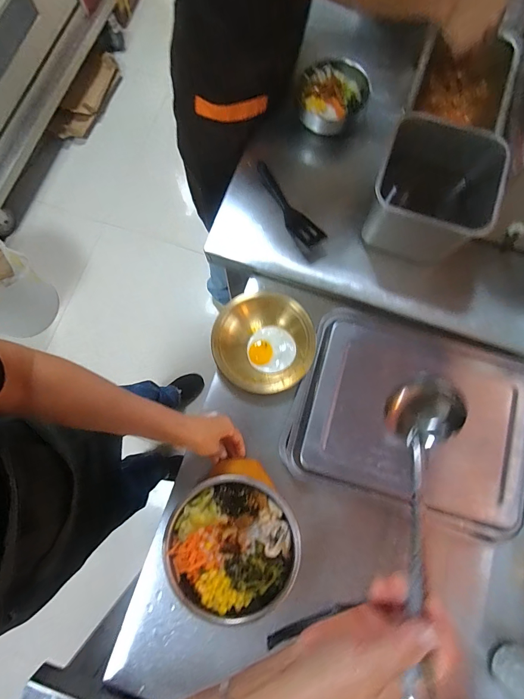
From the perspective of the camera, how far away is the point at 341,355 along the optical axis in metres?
0.574

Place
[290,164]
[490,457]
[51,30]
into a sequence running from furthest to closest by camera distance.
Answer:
[51,30] → [290,164] → [490,457]

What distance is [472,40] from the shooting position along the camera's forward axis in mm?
500

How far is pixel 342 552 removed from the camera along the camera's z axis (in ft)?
1.720

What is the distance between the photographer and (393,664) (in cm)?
23.7

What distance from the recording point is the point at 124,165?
152.5 cm

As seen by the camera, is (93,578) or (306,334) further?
(93,578)

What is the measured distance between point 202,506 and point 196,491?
0.025 meters

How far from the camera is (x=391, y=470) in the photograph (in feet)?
1.748

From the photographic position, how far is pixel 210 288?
4.129 ft

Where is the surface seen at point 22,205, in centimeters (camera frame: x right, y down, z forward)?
(-97.2, -58.3, 137.7)

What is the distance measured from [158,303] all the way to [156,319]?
7.3cm

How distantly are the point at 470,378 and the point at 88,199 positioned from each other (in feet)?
5.304

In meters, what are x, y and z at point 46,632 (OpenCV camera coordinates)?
(-0.635, 0.832, 0.980)

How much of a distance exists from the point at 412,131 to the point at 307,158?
224mm

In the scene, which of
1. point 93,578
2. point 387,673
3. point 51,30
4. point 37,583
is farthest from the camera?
point 51,30

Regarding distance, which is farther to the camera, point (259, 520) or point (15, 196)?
point (15, 196)

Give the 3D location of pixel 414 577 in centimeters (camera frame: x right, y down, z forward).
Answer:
(12.0, 18.0, 26.6)

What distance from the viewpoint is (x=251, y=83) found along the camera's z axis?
1.870ft

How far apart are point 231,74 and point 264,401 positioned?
534mm

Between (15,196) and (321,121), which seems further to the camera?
(15,196)

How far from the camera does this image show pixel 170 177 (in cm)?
155.6

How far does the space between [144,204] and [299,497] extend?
4.746ft
